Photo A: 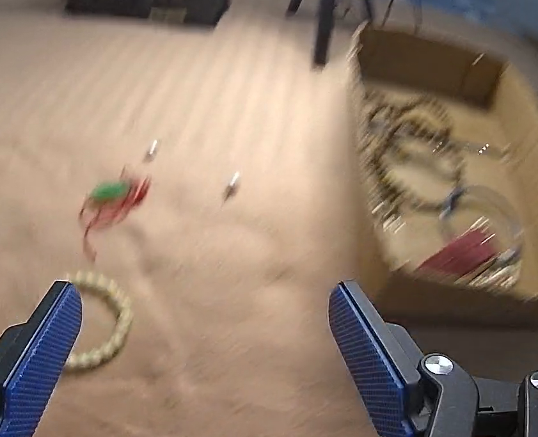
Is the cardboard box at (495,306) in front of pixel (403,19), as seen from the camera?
Yep.
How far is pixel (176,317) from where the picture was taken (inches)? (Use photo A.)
8.5 inches.
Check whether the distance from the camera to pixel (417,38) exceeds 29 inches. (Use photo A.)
Nope.
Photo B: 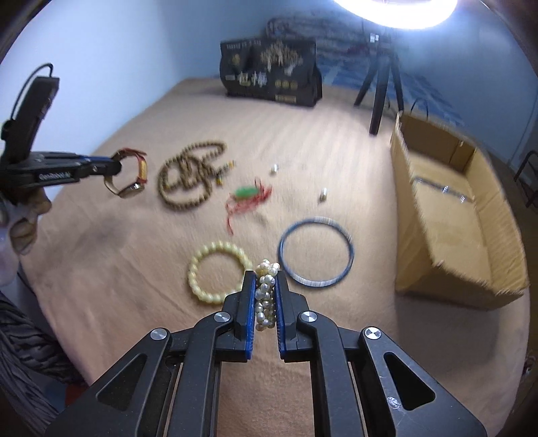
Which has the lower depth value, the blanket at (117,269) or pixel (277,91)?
The blanket at (117,269).
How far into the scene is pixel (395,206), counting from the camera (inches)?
8.2 inches.
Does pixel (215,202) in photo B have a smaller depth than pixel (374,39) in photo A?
Yep.
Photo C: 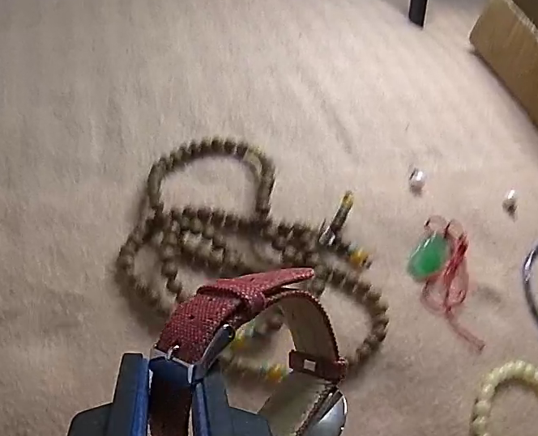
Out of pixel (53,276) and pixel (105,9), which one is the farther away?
Pixel (105,9).
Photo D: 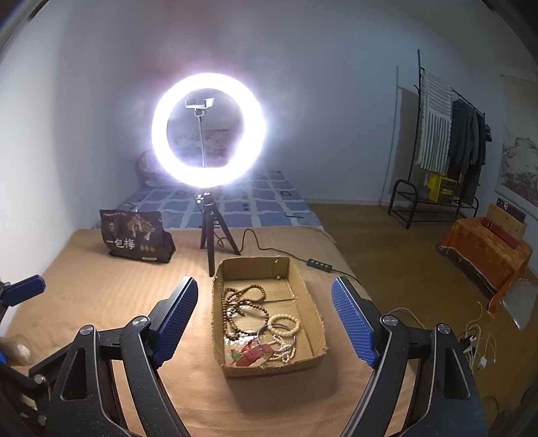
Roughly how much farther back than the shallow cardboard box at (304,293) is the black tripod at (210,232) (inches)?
4.3 inches.
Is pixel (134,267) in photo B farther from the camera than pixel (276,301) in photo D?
Nope.
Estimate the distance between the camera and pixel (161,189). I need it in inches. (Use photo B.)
9.8 inches.
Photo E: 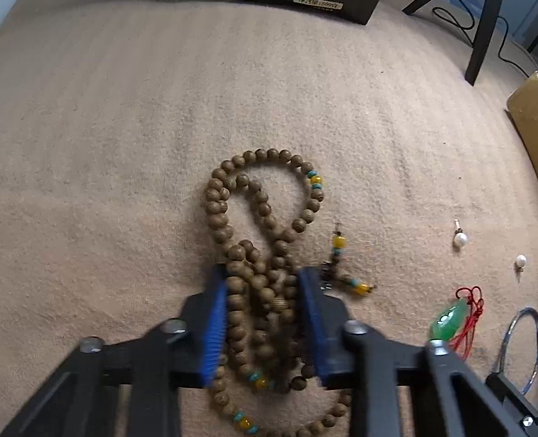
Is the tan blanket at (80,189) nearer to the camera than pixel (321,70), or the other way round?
The tan blanket at (80,189).
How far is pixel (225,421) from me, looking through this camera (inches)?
3.9 inches.
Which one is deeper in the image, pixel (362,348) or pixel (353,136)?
Pixel (353,136).
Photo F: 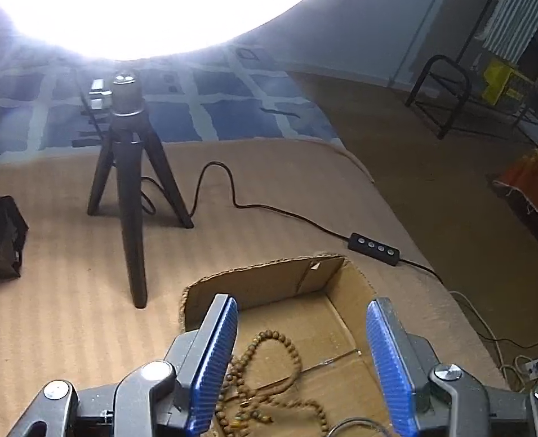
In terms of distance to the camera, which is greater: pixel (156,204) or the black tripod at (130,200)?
Pixel (156,204).
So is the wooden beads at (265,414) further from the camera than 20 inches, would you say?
Nope.
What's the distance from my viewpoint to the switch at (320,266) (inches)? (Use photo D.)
21.0 inches.
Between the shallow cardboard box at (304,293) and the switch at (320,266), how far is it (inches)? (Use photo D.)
6.4 inches.
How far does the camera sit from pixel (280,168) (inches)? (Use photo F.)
20.1 inches.
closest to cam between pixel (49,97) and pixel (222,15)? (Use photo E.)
Pixel (49,97).
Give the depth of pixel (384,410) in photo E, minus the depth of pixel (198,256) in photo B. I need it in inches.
-5.5 inches.
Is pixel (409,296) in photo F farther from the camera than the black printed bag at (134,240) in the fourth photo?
Nope.
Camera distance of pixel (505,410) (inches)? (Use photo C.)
8.3 inches.
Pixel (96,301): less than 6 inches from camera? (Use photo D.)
Nope.
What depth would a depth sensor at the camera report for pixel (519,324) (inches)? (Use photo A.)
8.4 inches.
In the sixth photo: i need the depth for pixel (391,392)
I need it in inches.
3.1 inches.
